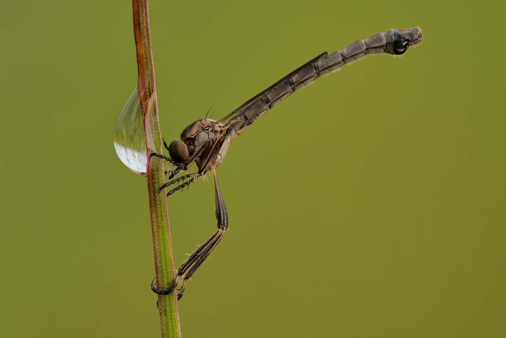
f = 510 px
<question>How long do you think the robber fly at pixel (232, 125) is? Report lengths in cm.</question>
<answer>1.7 cm</answer>
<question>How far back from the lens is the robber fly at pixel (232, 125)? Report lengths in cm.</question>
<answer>2.4 cm</answer>
